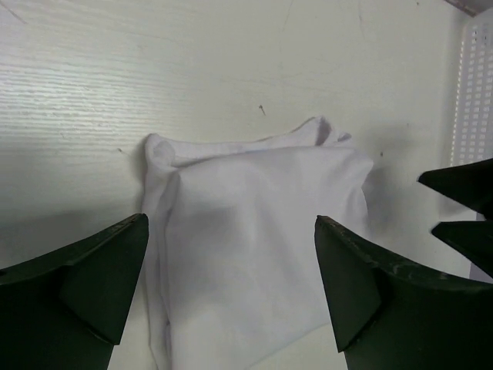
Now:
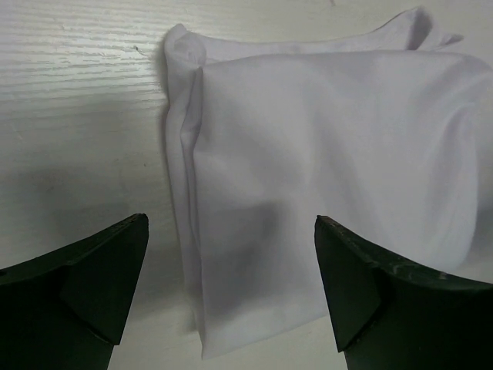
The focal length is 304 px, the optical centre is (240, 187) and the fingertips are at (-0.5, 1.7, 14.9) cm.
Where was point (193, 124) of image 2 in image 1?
[166, 209]
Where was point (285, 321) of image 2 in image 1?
[238, 363]
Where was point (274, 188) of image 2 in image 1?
[227, 256]
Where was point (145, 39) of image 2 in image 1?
[127, 143]
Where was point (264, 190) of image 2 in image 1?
[220, 257]
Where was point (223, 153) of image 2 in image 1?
[189, 230]
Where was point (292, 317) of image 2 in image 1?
[242, 360]
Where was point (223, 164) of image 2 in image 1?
[188, 239]
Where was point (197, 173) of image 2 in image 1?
[168, 247]
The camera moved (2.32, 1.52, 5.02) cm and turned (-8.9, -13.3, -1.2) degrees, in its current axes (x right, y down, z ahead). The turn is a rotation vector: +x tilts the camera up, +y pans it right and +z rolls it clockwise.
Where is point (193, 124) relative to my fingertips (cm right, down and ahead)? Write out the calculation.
Same point in image 1: (166, 209)
Lens distortion: small
Without the rotation = (166, 209) rotated by (8.9, 13.3, 1.2) degrees = (238, 161)
Parallax in x = 238 − 193 = 45 px
Pixels from centre = 238 − 240 = -2 px
Depth = (focal length × move right − pixels from centre × move ahead) ÷ parallax = (304 × 2.32 − (-2) × 5.02) ÷ 45 = (705.28 − (-10.04)) ÷ 45 = 715.32 ÷ 45 = 15.9 cm
Right of the camera = (x − centre x) × depth ÷ focal length = (193 − 240) × 15.9 ÷ 304 = -2.5 cm
Down from the camera = (y − centre y) × depth ÷ focal length = (124 − 187) × 15.9 ÷ 304 = -3.3 cm
Offset = (right, down, depth) − fingertips = (-2.5, -3.3, 15.9) − (-0.5, 1.7, 14.9) = (-2.0, -5.0, 1.0) cm
Between the fingers? no
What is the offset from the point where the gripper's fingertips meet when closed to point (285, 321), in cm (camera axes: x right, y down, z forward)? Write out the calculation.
Same point in image 1: (238, 363)
Lens distortion: small
Without the rotation = (238, 363) rotated by (8.9, 13.3, 1.2) degrees = (304, 308)
Parallax in x = 304 − 285 = 19 px
Pixels from centre = 304 − 240 = 64 px
Depth = (focal length × move right − pixels from centre × move ahead) ÷ parallax = (304 × 2.32 − 64 × 5.02) ÷ 19 = (705.28 − 321.28) ÷ 19 = 384 ÷ 19 = 20.2 cm
Right of the camera = (x − centre x) × depth ÷ focal length = (285 − 240) × 20.2 ÷ 304 = 3.0 cm
Down from the camera = (y − centre y) × depth ÷ focal length = (321 − 187) × 20.2 ÷ 304 = 8.9 cm
Offset = (right, down, depth) − fingertips = (3.0, 8.9, 20.2) − (-0.5, 1.7, 14.9) = (3.5, 7.2, 5.3) cm
Between the fingers? no
